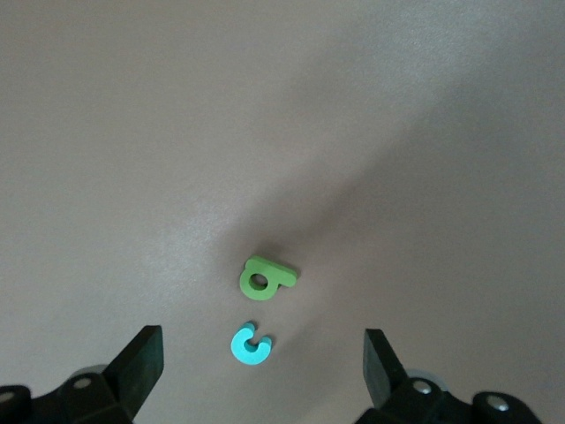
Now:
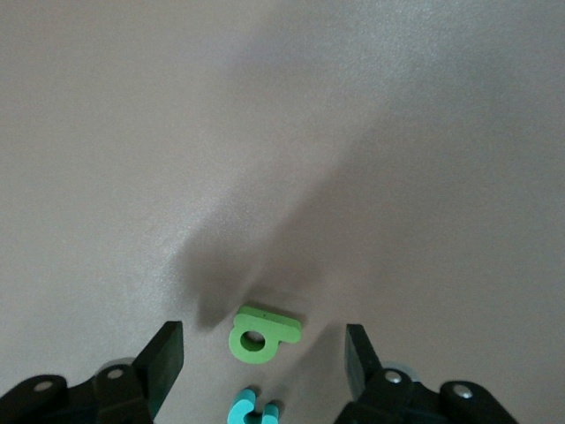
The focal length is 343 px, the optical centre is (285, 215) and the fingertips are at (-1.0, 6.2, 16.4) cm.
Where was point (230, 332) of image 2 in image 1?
[241, 273]
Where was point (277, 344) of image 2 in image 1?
[277, 286]
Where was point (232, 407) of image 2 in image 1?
[235, 335]
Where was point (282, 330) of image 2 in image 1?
[282, 276]
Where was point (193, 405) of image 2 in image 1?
[205, 331]
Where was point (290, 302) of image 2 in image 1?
[291, 255]
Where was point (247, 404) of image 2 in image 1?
[248, 332]
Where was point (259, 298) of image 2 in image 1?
[267, 249]
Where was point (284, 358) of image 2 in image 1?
[282, 297]
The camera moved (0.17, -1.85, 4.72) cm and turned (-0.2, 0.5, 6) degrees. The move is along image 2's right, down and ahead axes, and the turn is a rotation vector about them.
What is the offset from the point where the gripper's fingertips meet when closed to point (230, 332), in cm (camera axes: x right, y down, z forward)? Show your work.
In image 1: (241, 273)
Lens distortion: small
With the camera's turn undone = (241, 273) rotated by (0.2, -0.5, -6) degrees = (244, 276)
Disparity in y = 276 - 332 = -56 px
Pixels from centre = 276 - 215 = 61 px
Depth = (focal length · move down - pixels from centre · move ahead) / disparity = (343 · (-1.85) - 61 · 4.72) / (-56) = (-634.55 - 287.92) / (-56) = -922.47 / (-56) = 16.5 cm
Right of the camera = (x - centre x) · depth / focal length = (230 - 285) · 16.5 / 343 = -2.6 cm
Down from the camera = (y - centre y) · depth / focal length = (332 - 215) · 16.5 / 343 = 5.6 cm
Offset = (right, down, depth) - fingertips = (-2.6, 5.6, 16.5) - (-1.0, 6.2, 16.4) = (-1.6, -0.6, 0.1) cm
Is that point where the fingertips would close? yes
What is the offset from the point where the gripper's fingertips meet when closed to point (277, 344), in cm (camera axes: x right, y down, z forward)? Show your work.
In image 1: (277, 286)
Lens distortion: small
With the camera's turn undone = (277, 286) rotated by (0.2, -0.5, -6) degrees = (281, 285)
Disparity in y = 285 - 344 = -59 px
Pixels from centre = 285 - 215 = 70 px
Depth = (focal length · move down - pixels from centre · move ahead) / disparity = (343 · (-1.85) - 70 · 4.72) / (-59) = (-634.55 - 330.4) / (-59) = -964.95 / (-59) = 16.4 cm
Right of the camera = (x - centre x) · depth / focal length = (277 - 285) · 16.4 / 343 = -0.4 cm
Down from the camera = (y - centre y) · depth / focal length = (344 - 215) · 16.4 / 343 = 6.2 cm
Offset = (right, down, depth) - fingertips = (-0.4, 6.2, 16.4) - (-1.0, 6.2, 16.4) = (0.6, 0.0, 0.0) cm
Is that point where the fingertips would close? yes
